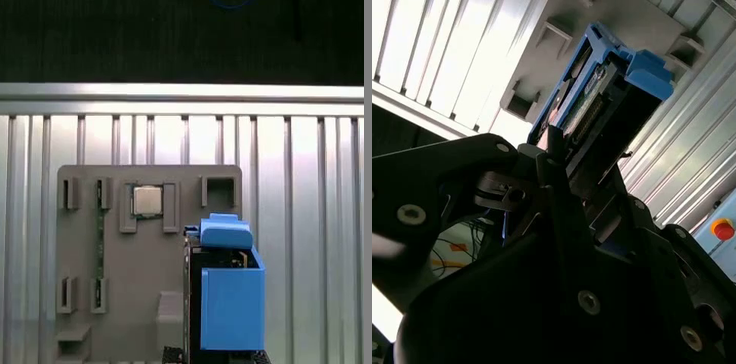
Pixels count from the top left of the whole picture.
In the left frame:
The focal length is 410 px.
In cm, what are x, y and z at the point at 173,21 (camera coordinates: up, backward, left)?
(51.1, -129.8, 2.6)

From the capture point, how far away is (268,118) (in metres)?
0.468

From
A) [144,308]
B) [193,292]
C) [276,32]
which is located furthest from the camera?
[276,32]

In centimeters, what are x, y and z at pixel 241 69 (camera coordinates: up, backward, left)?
(35.6, -128.3, -18.8)

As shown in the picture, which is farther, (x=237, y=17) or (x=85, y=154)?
(x=237, y=17)

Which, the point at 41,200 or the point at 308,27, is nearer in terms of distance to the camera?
the point at 41,200

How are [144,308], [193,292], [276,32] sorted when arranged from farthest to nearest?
1. [276,32]
2. [144,308]
3. [193,292]

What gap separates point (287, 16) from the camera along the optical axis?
4.259 ft

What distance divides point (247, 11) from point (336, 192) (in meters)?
1.008

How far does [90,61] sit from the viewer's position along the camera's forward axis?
1.291 metres

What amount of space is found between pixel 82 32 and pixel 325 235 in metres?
1.107

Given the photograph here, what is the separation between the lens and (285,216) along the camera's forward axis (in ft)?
1.506

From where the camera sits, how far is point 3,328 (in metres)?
0.449

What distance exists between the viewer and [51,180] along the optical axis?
0.460m

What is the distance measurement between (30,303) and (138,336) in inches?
4.98

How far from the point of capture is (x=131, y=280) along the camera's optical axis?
445mm

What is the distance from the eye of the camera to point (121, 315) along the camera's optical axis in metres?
0.443

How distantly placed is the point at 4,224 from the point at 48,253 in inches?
2.36

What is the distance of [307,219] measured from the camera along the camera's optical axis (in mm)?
458

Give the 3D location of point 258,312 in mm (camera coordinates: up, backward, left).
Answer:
(-40, -123, -23)

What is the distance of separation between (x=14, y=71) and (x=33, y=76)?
0.062 metres

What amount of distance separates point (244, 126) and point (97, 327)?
0.278 metres

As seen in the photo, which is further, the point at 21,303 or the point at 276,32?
the point at 276,32
